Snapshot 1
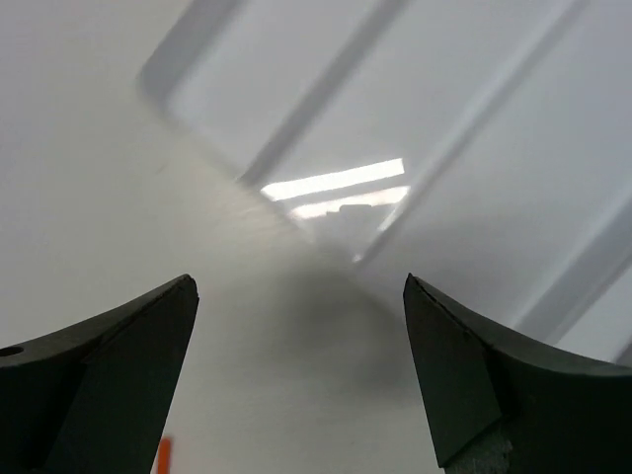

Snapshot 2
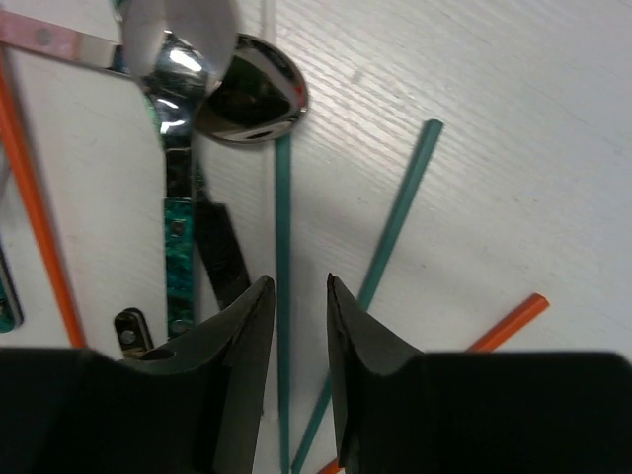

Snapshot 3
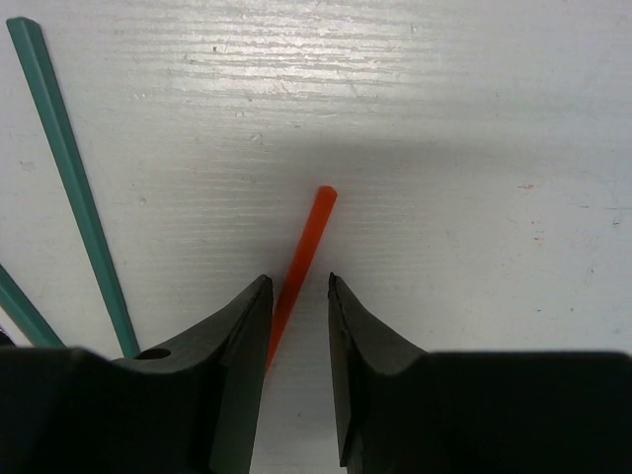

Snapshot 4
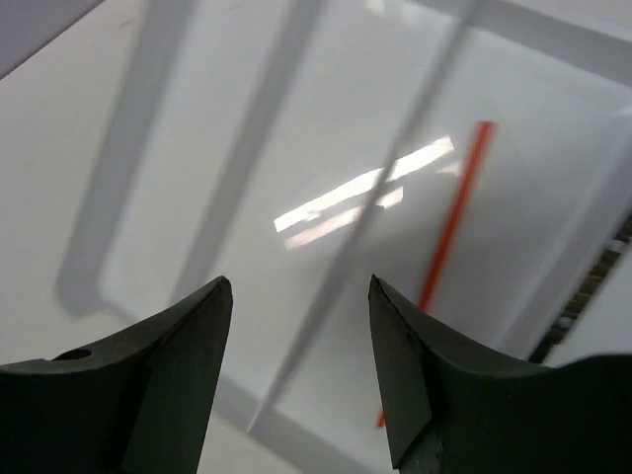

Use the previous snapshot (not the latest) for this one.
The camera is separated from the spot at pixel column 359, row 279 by 153 mm.
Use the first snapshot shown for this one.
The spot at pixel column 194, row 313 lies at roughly 149 mm from the camera.
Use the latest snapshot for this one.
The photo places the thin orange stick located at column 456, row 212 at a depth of 220 mm.
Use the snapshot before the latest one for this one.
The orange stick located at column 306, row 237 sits 146 mm from the camera.
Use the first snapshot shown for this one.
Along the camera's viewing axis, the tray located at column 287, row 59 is 240 mm out.
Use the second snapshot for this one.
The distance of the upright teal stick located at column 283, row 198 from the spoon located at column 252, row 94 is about 47 mm.
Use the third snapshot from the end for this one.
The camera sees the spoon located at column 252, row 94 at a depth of 146 mm.
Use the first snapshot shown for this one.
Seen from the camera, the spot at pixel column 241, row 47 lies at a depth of 241 mm.
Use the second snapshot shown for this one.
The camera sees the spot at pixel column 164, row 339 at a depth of 189 mm.
